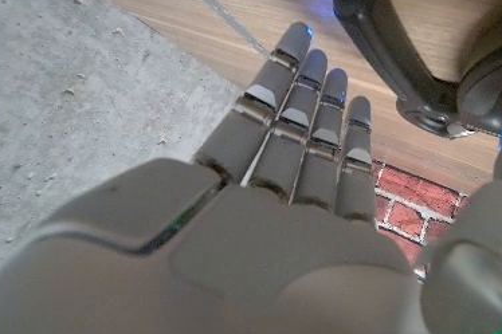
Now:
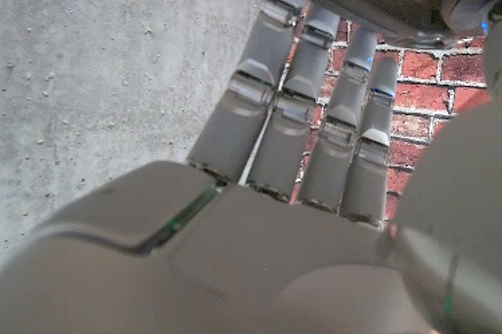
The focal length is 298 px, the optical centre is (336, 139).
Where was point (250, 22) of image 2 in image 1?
hidden
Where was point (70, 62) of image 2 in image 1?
[76, 165]
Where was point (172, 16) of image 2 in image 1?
[189, 130]
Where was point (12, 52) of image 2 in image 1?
[26, 154]
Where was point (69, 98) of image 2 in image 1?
[59, 198]
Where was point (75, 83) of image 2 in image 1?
[72, 185]
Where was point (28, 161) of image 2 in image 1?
out of view
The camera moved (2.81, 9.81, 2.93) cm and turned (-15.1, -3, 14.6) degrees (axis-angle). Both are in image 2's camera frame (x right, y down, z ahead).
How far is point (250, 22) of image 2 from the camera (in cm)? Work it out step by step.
Same point in image 1: hidden, so can't triangulate
Depth ≈ 66.9 cm
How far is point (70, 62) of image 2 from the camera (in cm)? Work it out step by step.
Same point in image 1: (76, 165)
Lens distortion: small, but non-square pixels can throw off triangulation
Depth ≈ 37.5 cm
